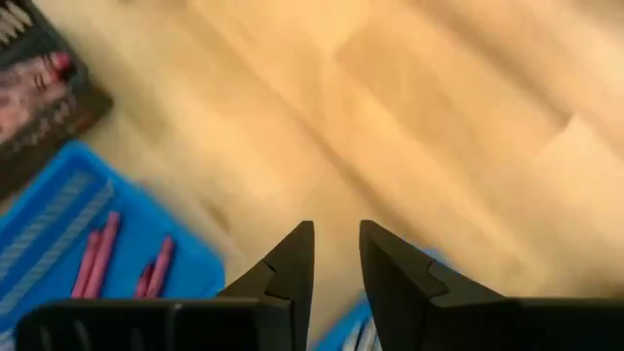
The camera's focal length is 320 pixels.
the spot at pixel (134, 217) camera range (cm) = 21.6
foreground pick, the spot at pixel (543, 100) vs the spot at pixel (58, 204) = spot at pixel (58, 204)
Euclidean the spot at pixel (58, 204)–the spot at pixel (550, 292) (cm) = 30.5
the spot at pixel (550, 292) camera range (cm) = 20.0
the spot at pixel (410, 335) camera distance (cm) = 6.8
